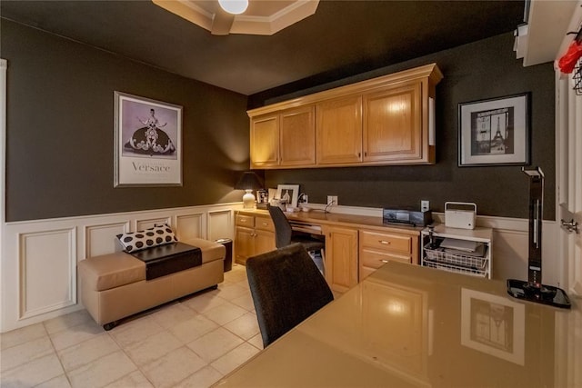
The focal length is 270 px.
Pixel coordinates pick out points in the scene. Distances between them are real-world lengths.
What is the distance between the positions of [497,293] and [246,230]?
3117mm

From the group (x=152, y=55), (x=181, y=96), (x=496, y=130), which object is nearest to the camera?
(x=496, y=130)

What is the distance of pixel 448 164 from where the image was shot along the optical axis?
2711 mm

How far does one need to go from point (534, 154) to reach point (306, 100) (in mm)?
2330

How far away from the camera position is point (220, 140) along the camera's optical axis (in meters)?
3.94

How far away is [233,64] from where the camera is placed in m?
3.10

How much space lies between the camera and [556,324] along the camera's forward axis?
835 millimetres

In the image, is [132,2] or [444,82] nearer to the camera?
[132,2]

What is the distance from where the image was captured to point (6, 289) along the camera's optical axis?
90.1 inches

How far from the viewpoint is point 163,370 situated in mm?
1848

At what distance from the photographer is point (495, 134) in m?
2.45

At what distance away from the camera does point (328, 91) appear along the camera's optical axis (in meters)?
3.15

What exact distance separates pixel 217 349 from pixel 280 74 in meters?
3.02

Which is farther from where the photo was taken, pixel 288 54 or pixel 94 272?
pixel 288 54

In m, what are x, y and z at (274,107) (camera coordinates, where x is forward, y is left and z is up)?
(3.72, 0.23, 1.19)

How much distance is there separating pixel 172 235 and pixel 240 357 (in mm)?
1712

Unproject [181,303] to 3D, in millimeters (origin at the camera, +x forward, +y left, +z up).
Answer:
(2816, 1143, -1148)

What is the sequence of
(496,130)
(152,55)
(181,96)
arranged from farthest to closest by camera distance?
(181,96) → (152,55) → (496,130)

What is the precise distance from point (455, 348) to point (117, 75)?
359 cm

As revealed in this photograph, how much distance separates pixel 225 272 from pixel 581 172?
3.60m

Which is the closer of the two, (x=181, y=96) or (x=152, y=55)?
(x=152, y=55)

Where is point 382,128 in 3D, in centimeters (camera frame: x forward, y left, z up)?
(279, -95, 68)

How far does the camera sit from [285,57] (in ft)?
9.55
